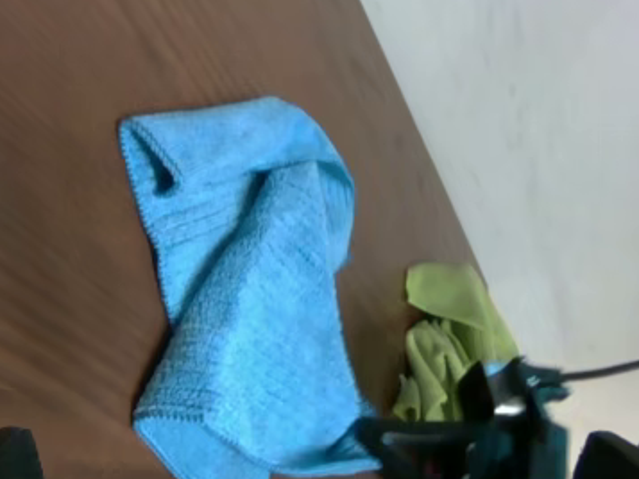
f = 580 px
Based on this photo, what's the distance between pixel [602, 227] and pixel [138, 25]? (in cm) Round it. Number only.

84

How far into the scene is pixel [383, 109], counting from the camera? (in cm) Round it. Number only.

69

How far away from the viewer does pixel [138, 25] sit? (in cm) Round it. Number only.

30

